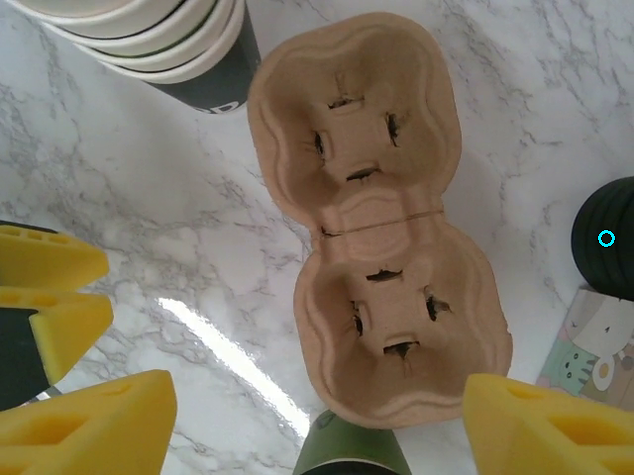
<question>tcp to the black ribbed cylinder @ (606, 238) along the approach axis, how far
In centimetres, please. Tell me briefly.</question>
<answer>Still 15.1 centimetres.</answer>
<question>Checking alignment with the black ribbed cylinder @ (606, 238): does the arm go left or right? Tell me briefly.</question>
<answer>Right, as far as I can tell.</answer>
